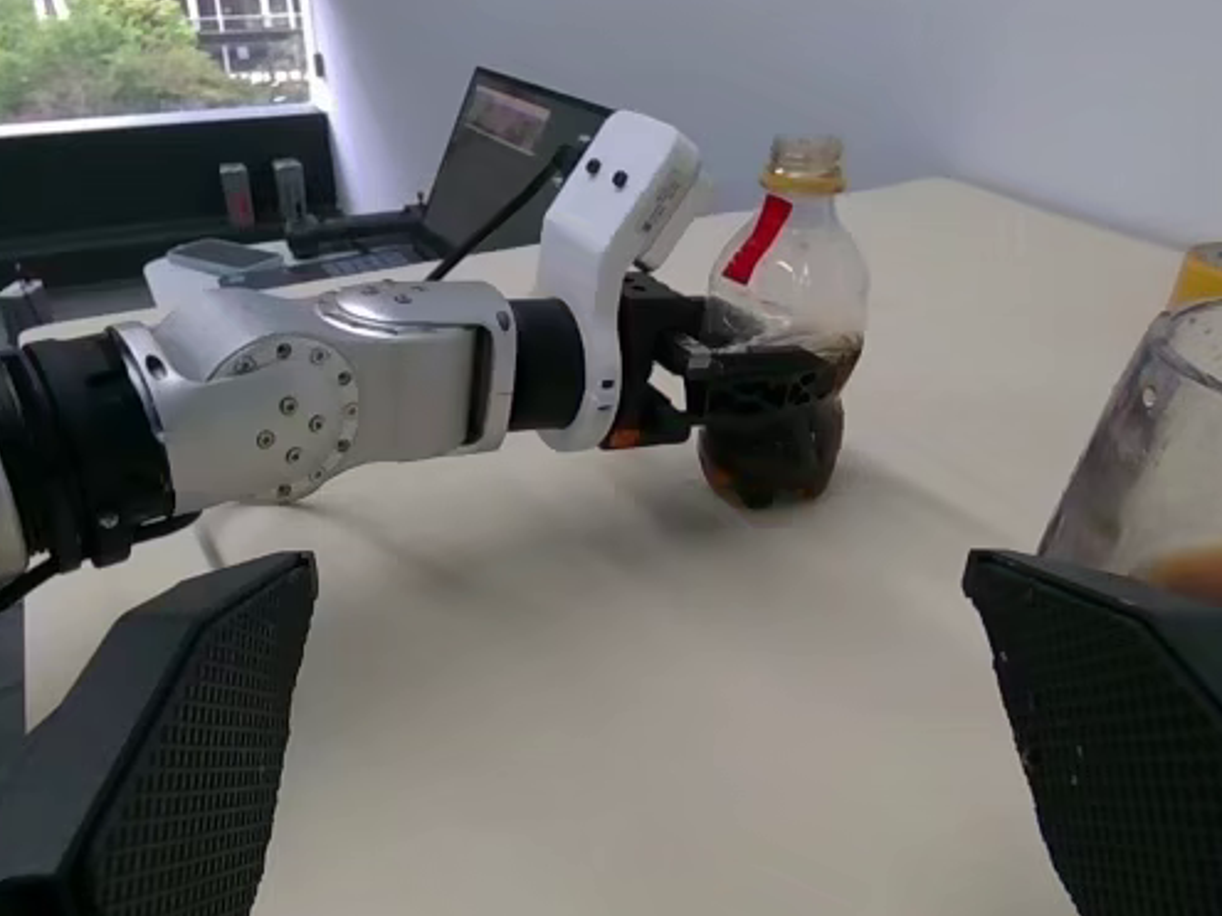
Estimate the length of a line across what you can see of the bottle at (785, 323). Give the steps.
Physical size ≈ 15.2 cm
Edge pixels: (775, 501), (796, 136)
Size in pixels = √((796 - 775)² + (501 - 136)²) = 366 px
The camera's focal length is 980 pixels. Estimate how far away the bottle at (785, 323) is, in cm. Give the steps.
Depth = focal length · physical size / size in pixels = 980 · 15.2 / 366 = 40.7 cm
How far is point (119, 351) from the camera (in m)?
0.291
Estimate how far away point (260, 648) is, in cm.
8.7
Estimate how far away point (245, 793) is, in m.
0.082
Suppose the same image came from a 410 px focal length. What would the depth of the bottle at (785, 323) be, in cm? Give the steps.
Depth = focal length · physical size / size in pixels = 410 · 15.2 / 366 = 17.0 cm
